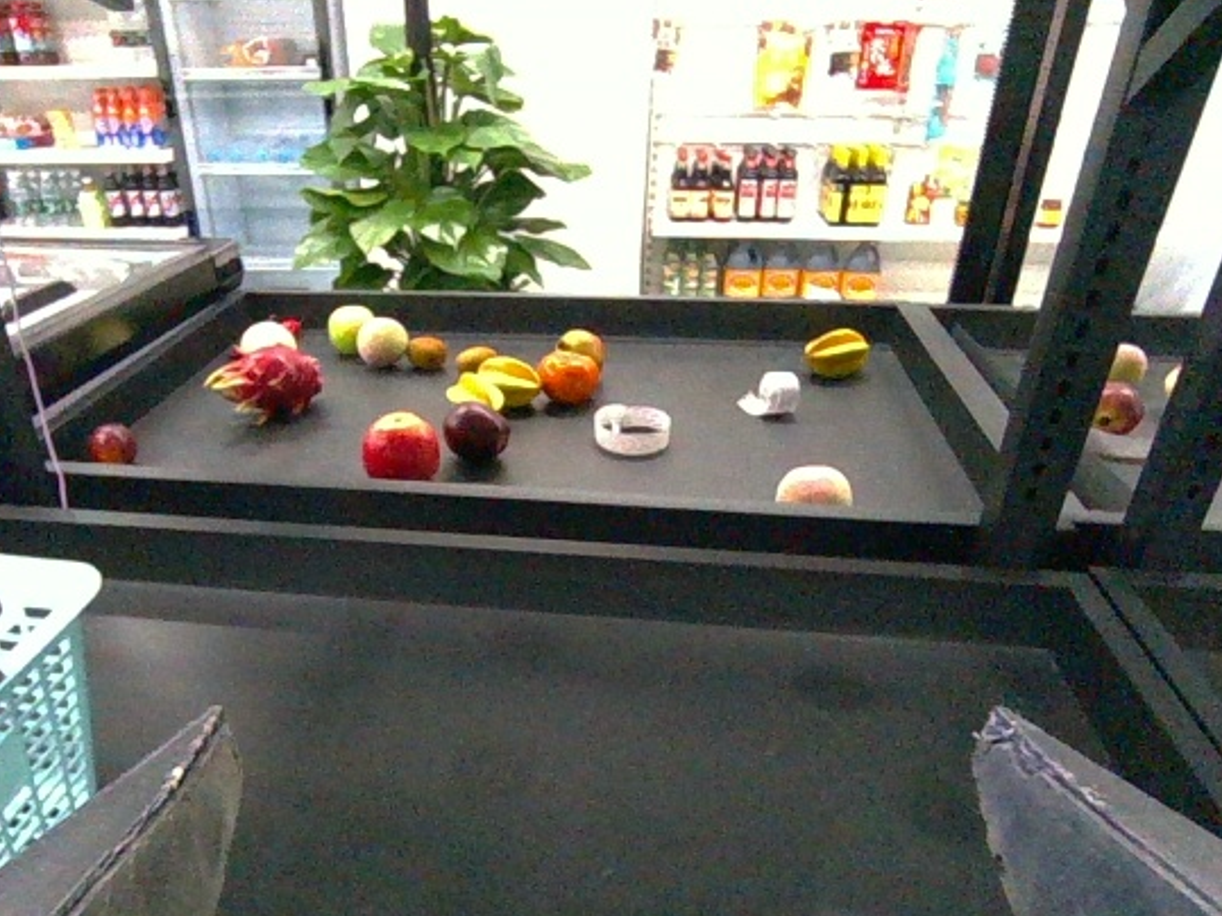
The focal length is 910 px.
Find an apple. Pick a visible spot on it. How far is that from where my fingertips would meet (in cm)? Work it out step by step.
Where the fingertips would meet: pixel (584, 730), depth ≈ 10.0 cm
Apple: pixel (400, 443), depth ≈ 107.3 cm
Forward = object depth − fingertip depth = 107.3 − 10.0 = 97.3 cm
Right of the fingertips ≈ -14.3 cm
Down from the fingertips ≈ -12.3 cm
Straight-line distance = √(forward² + right² + down²) = √(97.3² + (-14.3)² + (-12.3)²) = 99.1 cm
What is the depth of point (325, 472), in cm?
113.6
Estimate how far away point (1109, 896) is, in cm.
7.8
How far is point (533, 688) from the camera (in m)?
0.773
